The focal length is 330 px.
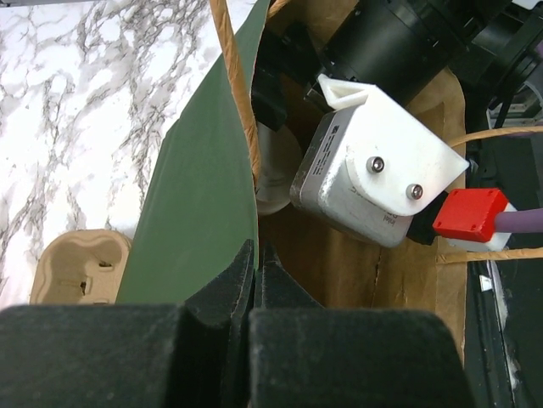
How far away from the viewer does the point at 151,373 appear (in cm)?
3.1

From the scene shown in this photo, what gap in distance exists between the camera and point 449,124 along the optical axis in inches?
8.31

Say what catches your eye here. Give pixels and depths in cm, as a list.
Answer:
- bag (204, 195): 17.3 cm

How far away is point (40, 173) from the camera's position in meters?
0.466

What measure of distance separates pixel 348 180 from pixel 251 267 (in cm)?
4.3

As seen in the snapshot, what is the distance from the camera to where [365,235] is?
0.119 meters

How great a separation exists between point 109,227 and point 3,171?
0.204 meters

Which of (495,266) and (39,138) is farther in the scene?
(39,138)

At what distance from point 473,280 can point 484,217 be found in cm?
29.4

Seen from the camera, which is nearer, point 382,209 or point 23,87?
point 382,209

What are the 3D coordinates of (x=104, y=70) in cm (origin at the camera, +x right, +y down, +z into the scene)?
(-26.6, -21.5, 51.7)

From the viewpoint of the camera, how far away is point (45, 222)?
43.7cm

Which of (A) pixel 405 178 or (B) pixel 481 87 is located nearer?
(A) pixel 405 178

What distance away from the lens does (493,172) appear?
37.9 centimetres

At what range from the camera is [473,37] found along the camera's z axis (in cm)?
16.0

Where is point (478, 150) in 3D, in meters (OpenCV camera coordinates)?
(0.244, -0.069, 0.391)

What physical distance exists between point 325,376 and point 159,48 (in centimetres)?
58.8

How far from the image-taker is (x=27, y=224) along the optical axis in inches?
17.30
